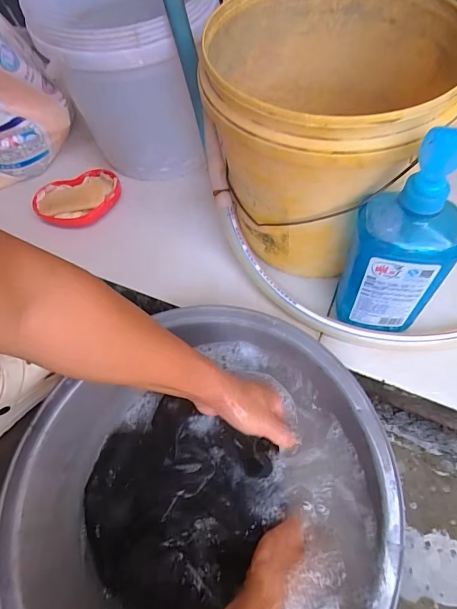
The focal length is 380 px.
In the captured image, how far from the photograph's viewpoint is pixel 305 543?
363 mm

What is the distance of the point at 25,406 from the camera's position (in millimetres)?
505

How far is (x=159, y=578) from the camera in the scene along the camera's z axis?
1.248 feet

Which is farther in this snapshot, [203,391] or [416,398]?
[416,398]

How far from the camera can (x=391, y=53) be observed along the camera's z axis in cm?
40.2

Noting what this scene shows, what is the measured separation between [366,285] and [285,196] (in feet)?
0.405

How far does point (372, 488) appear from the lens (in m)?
0.358

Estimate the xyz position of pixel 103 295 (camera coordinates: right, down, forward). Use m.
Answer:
(-0.096, -0.009, 0.303)

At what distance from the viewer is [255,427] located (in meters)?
0.398

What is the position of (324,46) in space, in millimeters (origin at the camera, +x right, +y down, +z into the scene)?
(119, -320, 435)

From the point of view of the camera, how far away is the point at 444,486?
0.421 m

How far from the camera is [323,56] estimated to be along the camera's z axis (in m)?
0.442

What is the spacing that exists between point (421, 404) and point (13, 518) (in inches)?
16.88

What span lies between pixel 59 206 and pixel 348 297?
17.22 inches

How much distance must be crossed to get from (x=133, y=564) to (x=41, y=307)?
10.91 inches

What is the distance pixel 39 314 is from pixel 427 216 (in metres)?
0.305

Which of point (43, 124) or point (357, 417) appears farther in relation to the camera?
point (43, 124)

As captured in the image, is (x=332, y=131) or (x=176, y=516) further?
(x=176, y=516)

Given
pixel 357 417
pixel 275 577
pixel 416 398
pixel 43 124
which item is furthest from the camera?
pixel 43 124

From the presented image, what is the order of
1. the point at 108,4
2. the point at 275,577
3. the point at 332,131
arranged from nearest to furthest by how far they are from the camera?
the point at 332,131
the point at 275,577
the point at 108,4

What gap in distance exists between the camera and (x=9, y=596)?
35.2 cm

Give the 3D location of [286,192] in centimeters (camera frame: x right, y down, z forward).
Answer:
(6.0, -11.6, 37.3)

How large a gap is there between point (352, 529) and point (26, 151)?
0.658 m
